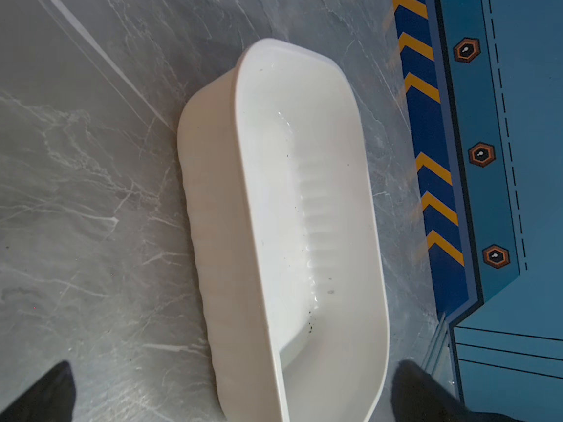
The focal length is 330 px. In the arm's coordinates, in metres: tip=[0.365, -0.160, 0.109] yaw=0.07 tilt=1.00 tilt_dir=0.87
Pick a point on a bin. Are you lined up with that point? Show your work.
Bin: at (286, 210)
Going straight down, the gripper lands at: (87, 334)
Error right in the image ≈ 0.175 m
Error up in the image ≈ 0.074 m
Image right, in the arm's axes = (cos(yaw), sin(yaw)) = (cos(0.07), sin(0.07)) = (0.998, 0.070)
Image up, in the arm's axes = (-sin(yaw), cos(yaw)) = (-0.070, 0.998)
Move = error right × image right + error up × image up = 0.175 × (0.998, 0.070) + 0.074 × (-0.070, 0.998) = (0.169, 0.086) m
New position = tip + move = (0.365, -0.160) + (0.169, 0.086) = (0.534, -0.074) m
Length of the move = √(0.169² + 0.086²) = 0.190 m
Lined up (within 0.02 m)? 0.190 ≥ 0.02, so no
